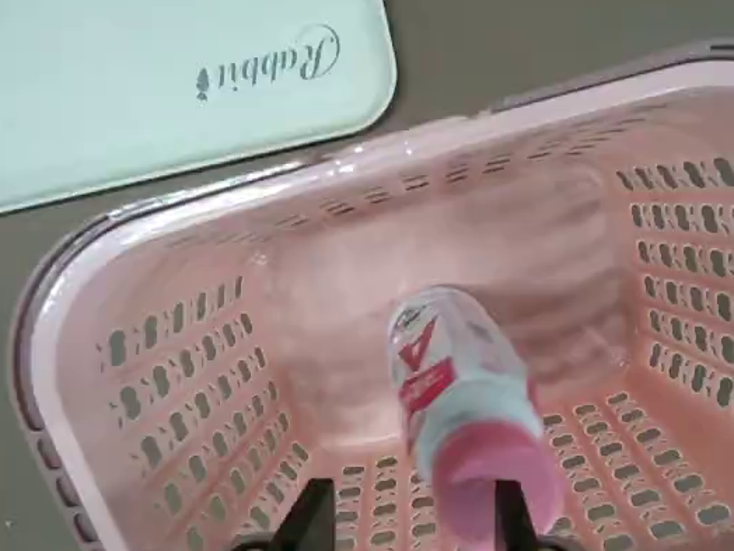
You point straight at the bottle after moving 16 mm to the right and 21 mm up.
From the hand's current position, the basket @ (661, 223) is to the right.
Pointing the TCP at the basket means moving it in the image up.
